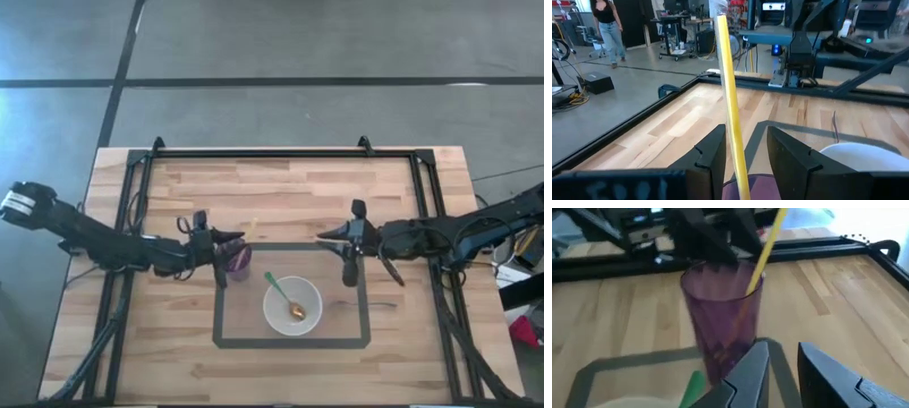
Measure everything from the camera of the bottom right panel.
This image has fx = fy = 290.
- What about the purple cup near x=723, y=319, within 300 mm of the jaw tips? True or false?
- True.
